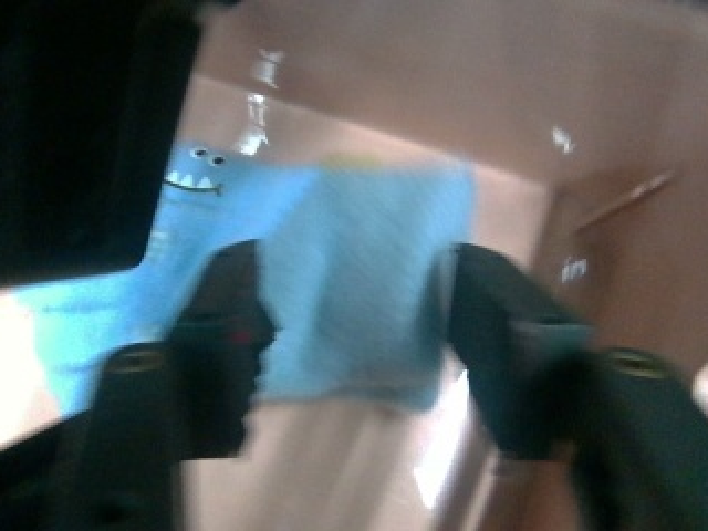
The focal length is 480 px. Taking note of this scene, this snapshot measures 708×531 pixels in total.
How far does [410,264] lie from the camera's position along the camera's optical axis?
11.7 cm

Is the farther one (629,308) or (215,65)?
(215,65)

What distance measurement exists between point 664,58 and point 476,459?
0.11 meters

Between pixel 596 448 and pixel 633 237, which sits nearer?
pixel 596 448

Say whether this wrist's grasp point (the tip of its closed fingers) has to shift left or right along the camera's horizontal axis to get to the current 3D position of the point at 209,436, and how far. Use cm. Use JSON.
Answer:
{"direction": "left", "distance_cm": 2.3}

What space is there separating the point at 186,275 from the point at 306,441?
0.207 ft

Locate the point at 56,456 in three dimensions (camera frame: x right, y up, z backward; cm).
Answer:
(-3.8, -2.5, -5.8)

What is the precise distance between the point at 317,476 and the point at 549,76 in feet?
0.42

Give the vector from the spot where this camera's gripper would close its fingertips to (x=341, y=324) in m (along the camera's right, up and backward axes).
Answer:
(-0.003, -0.008, -0.018)

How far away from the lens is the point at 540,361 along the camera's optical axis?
76mm

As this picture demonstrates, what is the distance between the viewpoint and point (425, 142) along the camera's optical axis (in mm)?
163

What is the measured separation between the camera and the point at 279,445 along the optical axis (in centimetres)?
14.8

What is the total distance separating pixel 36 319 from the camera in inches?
5.52

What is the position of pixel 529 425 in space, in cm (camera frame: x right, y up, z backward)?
(2.8, -2.6, -7.9)

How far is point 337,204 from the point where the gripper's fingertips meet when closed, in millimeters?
34

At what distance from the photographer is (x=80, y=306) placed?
139mm

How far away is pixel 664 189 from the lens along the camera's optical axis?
125 millimetres

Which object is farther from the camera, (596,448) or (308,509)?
(308,509)

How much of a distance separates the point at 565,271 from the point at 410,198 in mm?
64

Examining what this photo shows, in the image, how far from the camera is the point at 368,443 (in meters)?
0.15

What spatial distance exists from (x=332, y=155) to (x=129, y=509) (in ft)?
0.45

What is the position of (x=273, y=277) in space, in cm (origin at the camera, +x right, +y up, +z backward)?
(-2.2, -0.3, -12.8)

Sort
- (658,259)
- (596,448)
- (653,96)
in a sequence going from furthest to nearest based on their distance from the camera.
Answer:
(658,259) → (653,96) → (596,448)

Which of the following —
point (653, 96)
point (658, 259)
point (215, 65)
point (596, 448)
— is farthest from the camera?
point (215, 65)

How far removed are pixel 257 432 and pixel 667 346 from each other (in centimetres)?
11.5

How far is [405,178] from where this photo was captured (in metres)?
0.13

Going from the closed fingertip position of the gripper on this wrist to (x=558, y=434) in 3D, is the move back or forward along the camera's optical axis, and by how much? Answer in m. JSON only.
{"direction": "back", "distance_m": 0.035}
